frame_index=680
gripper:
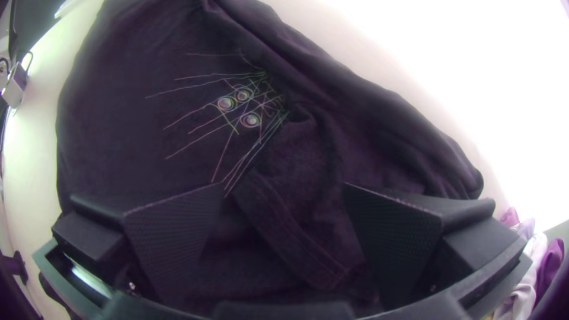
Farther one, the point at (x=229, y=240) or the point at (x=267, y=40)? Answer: That would be the point at (x=267, y=40).
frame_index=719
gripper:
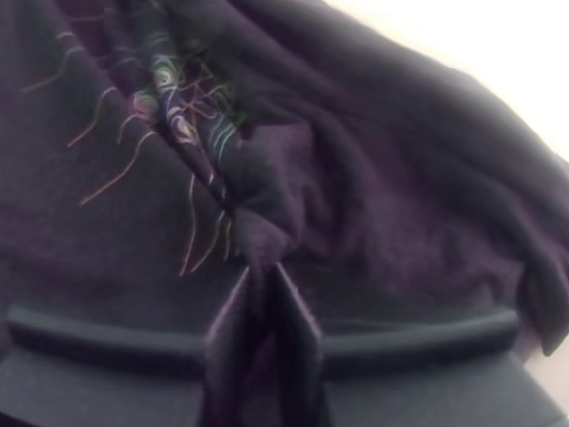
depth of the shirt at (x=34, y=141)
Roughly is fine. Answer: The depth is 122 mm.
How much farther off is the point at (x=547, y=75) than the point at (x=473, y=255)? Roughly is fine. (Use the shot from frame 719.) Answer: Depth difference is 97 mm.
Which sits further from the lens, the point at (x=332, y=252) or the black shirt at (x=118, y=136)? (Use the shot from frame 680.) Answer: The farther one is the black shirt at (x=118, y=136).
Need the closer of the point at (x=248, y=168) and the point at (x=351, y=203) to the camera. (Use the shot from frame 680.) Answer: The point at (x=351, y=203) is closest.
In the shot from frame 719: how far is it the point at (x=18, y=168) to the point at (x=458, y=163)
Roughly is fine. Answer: Around 190 mm.
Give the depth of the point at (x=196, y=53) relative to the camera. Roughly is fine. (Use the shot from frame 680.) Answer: I'd estimate 201 mm.
